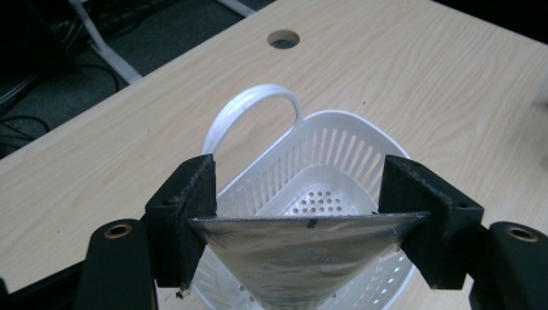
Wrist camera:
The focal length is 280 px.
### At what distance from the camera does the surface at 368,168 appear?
Approximately 23.3 cm.

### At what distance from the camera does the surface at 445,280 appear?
Approximately 7.1 cm.

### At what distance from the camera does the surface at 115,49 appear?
Approximately 145.9 cm.

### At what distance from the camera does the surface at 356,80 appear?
Approximately 37.6 cm.

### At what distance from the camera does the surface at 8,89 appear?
Approximately 126.3 cm.

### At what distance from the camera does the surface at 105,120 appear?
Approximately 34.8 cm.

